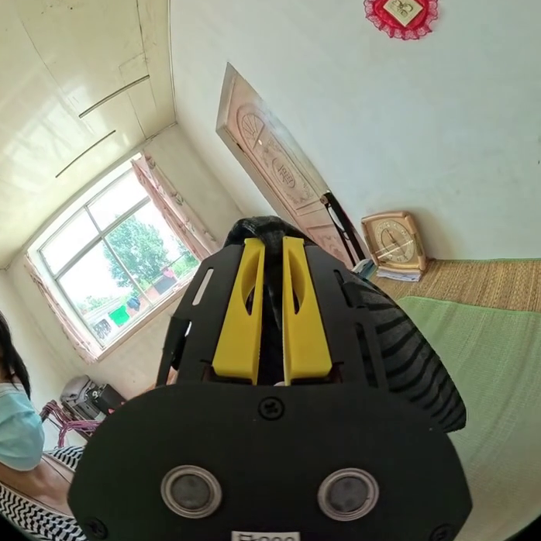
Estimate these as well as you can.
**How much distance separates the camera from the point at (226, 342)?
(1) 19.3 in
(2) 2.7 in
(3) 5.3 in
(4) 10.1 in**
(2)

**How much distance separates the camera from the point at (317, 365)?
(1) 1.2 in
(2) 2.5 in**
(2)

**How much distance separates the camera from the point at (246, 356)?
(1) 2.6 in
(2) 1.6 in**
(1)

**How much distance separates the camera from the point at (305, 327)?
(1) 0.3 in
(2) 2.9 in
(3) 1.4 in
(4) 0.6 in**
(2)

